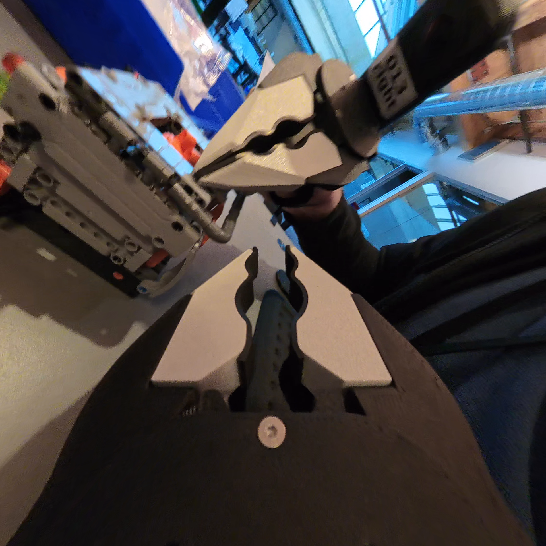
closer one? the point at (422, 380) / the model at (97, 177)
The point at (422, 380)
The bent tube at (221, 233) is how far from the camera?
~12.7 centimetres
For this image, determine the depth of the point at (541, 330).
~18.9 centimetres
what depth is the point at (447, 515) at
~3.9 centimetres
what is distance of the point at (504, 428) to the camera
~16.6 centimetres
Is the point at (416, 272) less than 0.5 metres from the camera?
Yes
